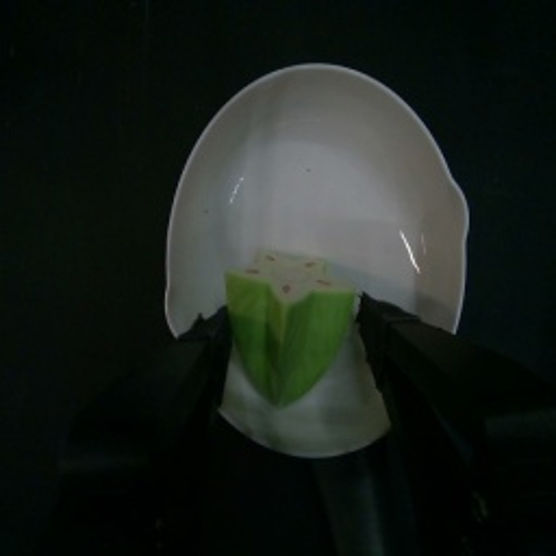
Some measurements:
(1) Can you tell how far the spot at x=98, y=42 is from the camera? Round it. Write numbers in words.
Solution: Fifteen centimetres.
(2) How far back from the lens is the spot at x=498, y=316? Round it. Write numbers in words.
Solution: Fourteen centimetres.
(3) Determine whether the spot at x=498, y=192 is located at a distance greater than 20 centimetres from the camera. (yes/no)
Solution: No.
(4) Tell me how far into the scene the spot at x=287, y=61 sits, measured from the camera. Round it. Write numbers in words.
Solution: Fifteen centimetres.
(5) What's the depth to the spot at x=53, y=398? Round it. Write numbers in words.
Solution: Fifteen centimetres.
